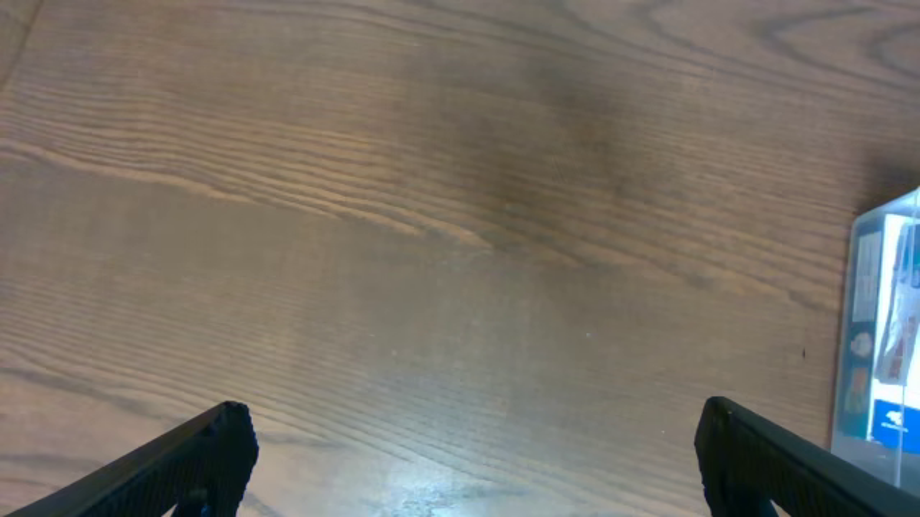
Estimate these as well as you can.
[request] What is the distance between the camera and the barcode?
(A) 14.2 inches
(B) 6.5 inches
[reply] (A)
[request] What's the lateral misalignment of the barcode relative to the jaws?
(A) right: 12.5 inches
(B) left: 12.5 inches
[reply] (A)
